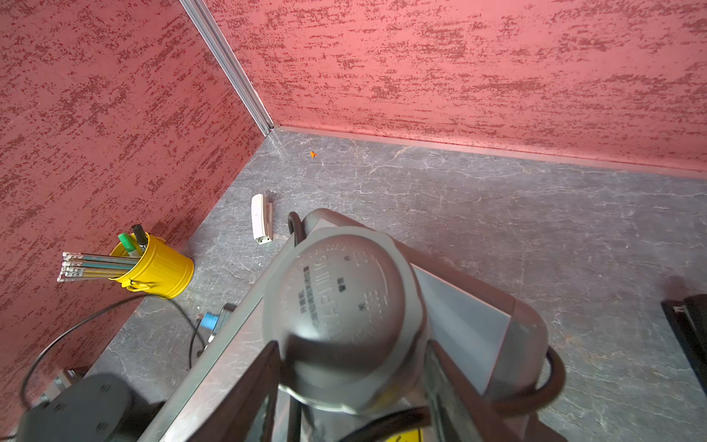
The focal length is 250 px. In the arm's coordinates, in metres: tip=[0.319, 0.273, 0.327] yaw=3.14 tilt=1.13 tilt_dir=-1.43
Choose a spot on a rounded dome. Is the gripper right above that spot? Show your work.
Rounded dome: pixel (345, 317)
Where the gripper would land: (350, 357)
Error right in the image: about 0.003 m
Error up in the image: about 0.009 m
Image right, in the arm's axes = (cos(yaw), sin(yaw)) = (cos(3.14), sin(3.14)) = (-1.000, 0.002)
Image up, in the arm's axes = (-sin(yaw), cos(yaw)) = (-0.002, -1.000)
Move = error right * image right + error up * image up = 0.003 * (-1.000, 0.002) + 0.009 * (-0.002, -1.000) = (-0.003, -0.009) m
Target = tip + move = (0.319, 0.273) + (-0.003, -0.009) = (0.316, 0.264) m
Distance to move = sqrt((-0.003)^2 + (-0.009)^2) = 0.009 m
Lined up (within 0.02 m)? 0.009 < 0.02, so yes
